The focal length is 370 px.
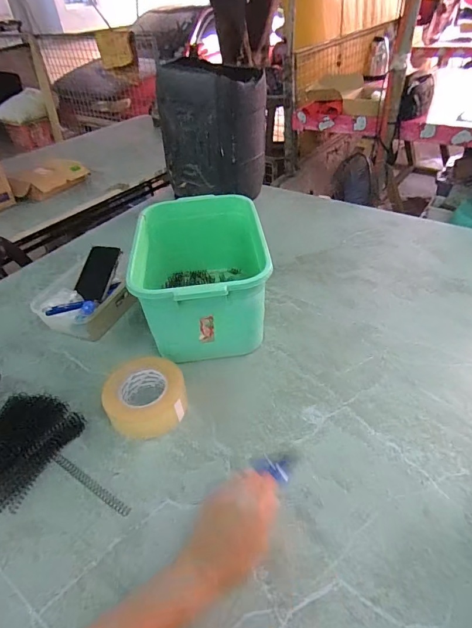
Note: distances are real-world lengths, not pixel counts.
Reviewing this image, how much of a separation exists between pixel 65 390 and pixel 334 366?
19.62 inches

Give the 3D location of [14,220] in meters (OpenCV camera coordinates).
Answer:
(-1.021, -0.430, 1.725)

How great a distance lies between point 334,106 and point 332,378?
6.148ft

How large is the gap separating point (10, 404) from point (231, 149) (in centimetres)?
83.9

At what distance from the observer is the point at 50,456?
0.592 meters

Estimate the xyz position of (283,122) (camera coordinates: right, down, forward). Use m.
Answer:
(0.305, -1.240, 2.421)

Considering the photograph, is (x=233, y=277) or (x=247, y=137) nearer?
(x=233, y=277)

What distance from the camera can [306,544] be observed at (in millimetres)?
471

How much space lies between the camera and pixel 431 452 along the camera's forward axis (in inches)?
21.53

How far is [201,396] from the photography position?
658 millimetres

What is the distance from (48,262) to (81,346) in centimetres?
39.5

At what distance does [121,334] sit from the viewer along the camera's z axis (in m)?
0.808

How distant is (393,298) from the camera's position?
2.670 ft

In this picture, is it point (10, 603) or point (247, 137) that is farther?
point (247, 137)

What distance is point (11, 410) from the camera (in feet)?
2.176

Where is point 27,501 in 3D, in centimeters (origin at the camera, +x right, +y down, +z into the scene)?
(-30.5, 27.5, 54.9)

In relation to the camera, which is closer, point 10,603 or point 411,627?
point 411,627

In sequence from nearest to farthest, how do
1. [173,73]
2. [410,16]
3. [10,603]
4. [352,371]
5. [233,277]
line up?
[10,603]
[352,371]
[233,277]
[173,73]
[410,16]

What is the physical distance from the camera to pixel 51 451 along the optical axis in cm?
59.8

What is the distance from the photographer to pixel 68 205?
6.080 ft

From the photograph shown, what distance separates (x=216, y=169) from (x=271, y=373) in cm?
69.5

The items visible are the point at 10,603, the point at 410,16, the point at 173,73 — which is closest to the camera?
the point at 10,603

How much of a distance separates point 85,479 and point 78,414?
0.120m
